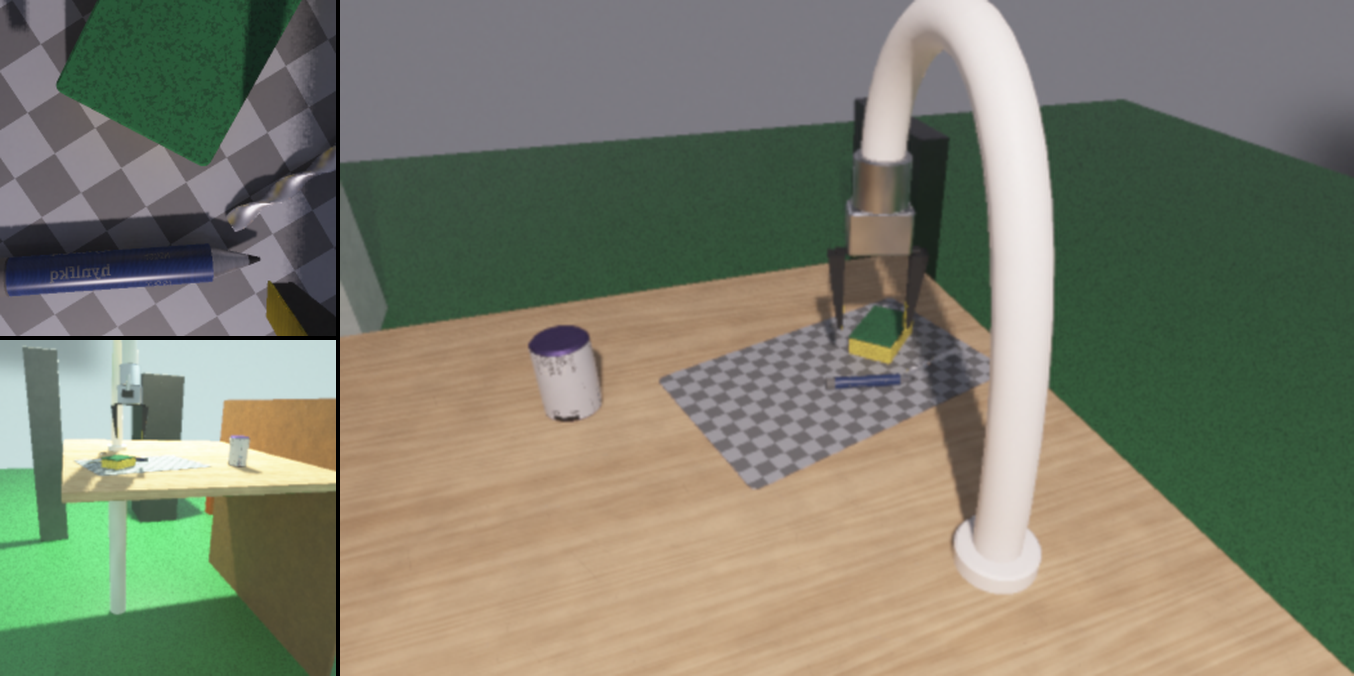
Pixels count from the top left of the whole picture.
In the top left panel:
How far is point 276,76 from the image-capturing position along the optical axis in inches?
8.74

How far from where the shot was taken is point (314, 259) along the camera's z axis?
24.2 cm

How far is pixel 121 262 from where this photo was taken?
0.714 feet

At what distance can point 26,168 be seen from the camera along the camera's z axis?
0.22 meters

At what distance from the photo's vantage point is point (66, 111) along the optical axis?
21.7cm

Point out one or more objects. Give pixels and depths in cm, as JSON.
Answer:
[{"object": "sponge", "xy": [197, 0], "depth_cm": 18.0}, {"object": "marker", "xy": [107, 269], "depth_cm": 21.6}]
